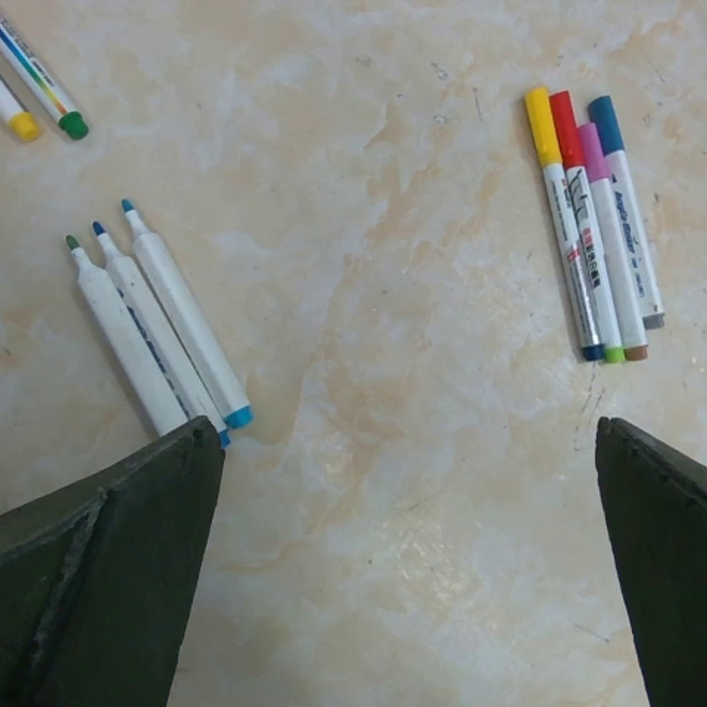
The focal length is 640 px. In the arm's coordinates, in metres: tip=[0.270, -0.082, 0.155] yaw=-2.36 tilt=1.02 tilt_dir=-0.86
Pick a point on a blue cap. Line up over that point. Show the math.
Blue cap: at (603, 117)
Going straight down, the gripper lands at: (367, 441)
Gap right in the picture ≈ 0.117 m
Gap up in the picture ≈ 0.167 m
Picture right, in the arm's axes = (cos(yaw), sin(yaw)) = (cos(-2.36), sin(-2.36)) = (-0.710, -0.704)
Picture up, in the arm's axes = (-sin(yaw), cos(yaw)) = (0.704, -0.710)
Move = gap right · picture right + gap up · picture up = 0.117 · (-0.710, -0.704) + 0.167 · (0.704, -0.710) = (0.034, -0.201) m
New position = tip + move = (0.270, -0.082) + (0.034, -0.201) = (0.304, -0.283) m
Length of the move = √(0.034² + (-0.201)²) = 0.204 m
Lined up to begin with (within 0.02 m)? 0.204 ≥ 0.02, so no
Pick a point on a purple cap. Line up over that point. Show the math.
Purple cap: at (594, 161)
Going straight down, the gripper lands at: (367, 441)
Gap right in the picture ≈ 0.111 m
Gap up in the picture ≈ 0.140 m
Picture right, in the arm's axes = (cos(yaw), sin(yaw)) = (cos(-2.36), sin(-2.36)) = (-0.710, -0.704)
Picture up, in the arm's axes = (-sin(yaw), cos(yaw)) = (0.704, -0.710)
Move = gap right · picture right + gap up · picture up = 0.111 · (-0.710, -0.704) + 0.140 · (0.704, -0.710) = (0.020, -0.178) m
New position = tip + move = (0.270, -0.082) + (0.020, -0.178) = (0.290, -0.260) m
Length of the move = √(0.020² + (-0.178)²) = 0.179 m
Lined up to begin with (within 0.02 m)? 0.179 ≥ 0.02, so no
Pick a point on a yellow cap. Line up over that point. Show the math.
Yellow cap: at (538, 96)
Going straight down, the gripper lands at: (367, 441)
Gap right in the picture ≈ 0.081 m
Gap up in the picture ≈ 0.171 m
Picture right, in the arm's axes = (cos(yaw), sin(yaw)) = (cos(-2.36), sin(-2.36)) = (-0.710, -0.704)
Picture up, in the arm's axes = (-sin(yaw), cos(yaw)) = (0.704, -0.710)
Move = gap right · picture right + gap up · picture up = 0.081 · (-0.710, -0.704) + 0.171 · (0.704, -0.710) = (0.063, -0.178) m
New position = tip + move = (0.270, -0.082) + (0.063, -0.178) = (0.333, -0.260) m
Length of the move = √(0.063² + (-0.178)²) = 0.189 m
Lined up to begin with (within 0.02 m)? 0.189 ≥ 0.02, so no
